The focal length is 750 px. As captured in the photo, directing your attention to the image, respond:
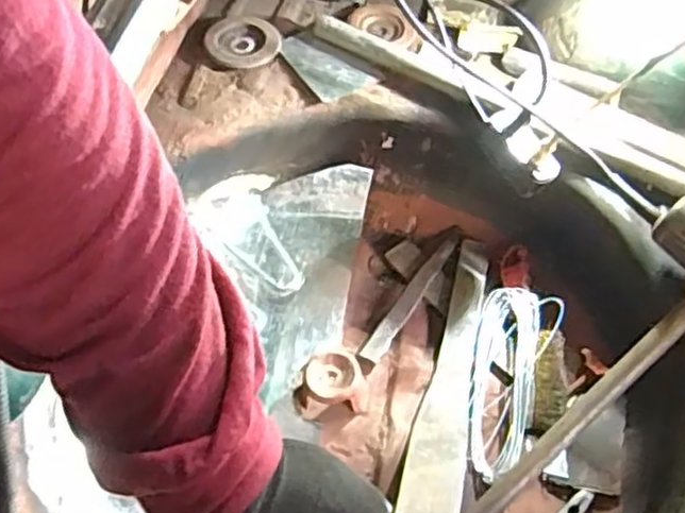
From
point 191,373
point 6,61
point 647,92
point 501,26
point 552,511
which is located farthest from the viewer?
point 501,26

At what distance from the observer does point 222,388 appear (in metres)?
0.328

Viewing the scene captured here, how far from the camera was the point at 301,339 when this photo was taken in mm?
820

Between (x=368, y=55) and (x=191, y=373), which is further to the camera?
(x=368, y=55)

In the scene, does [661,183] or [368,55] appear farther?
[368,55]

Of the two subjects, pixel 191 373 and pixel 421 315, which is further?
pixel 421 315

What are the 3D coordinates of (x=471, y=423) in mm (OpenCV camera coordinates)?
(135, 174, 775)

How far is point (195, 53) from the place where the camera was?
0.886 m

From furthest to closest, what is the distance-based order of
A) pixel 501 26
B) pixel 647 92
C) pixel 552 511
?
1. pixel 501 26
2. pixel 647 92
3. pixel 552 511

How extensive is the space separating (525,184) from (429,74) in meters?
0.180

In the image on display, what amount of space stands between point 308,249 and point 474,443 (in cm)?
30.3

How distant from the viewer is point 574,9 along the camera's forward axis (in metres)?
0.865

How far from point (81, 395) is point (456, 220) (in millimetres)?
687

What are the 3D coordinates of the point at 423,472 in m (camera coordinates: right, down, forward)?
(0.079, 0.209, 0.725)

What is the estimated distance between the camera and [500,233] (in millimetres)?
929

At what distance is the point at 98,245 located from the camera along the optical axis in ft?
0.907

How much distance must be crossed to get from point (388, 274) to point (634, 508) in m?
0.371

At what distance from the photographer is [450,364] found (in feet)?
2.670

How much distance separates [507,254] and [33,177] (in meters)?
0.724

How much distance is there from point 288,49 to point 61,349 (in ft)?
2.186

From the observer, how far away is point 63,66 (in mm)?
250

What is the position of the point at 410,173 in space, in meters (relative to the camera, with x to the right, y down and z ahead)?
(0.084, -0.103, 0.921)

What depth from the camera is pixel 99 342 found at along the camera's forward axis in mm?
292
